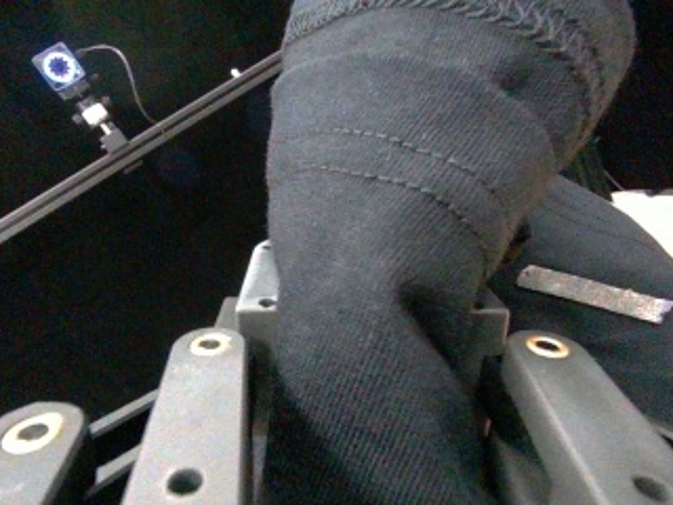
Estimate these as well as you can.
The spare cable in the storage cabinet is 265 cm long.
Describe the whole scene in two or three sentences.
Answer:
Dark ribbed fabric with lines of stitching fills the middle of the view, between the grey metal parts of a gripper. More dark fabric and a flat silvery strip are on the right. The background is mostly black, with a metal rail running across the upper left and a small device with a glowing ring mounted on it.
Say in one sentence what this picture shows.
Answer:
A gripper's grey jaws are around a piece of dark, stitched fabric, with a lit device mounted on a rail in the dark background.
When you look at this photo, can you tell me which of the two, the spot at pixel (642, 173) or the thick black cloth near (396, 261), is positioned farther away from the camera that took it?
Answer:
spot at pixel (642, 173)
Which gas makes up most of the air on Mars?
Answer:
Carbon dioxide
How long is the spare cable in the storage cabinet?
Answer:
The spare cable is 265 cm long.
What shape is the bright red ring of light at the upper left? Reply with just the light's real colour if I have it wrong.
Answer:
White
